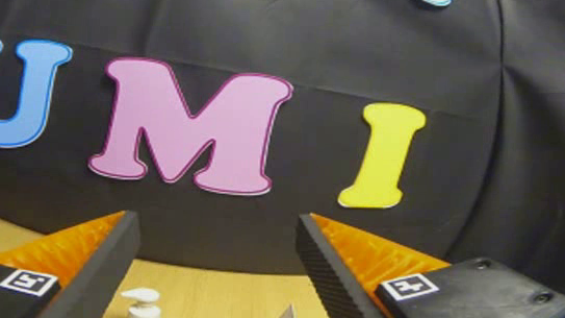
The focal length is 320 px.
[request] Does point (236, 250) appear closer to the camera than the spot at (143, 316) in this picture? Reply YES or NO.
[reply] NO
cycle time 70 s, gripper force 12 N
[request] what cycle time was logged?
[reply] 70 s
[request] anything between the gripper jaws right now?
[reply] no, not gripping anything
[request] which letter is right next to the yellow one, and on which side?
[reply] The pink M is next to the yellow letter, on its left.
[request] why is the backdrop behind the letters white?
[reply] it isn't, it's black
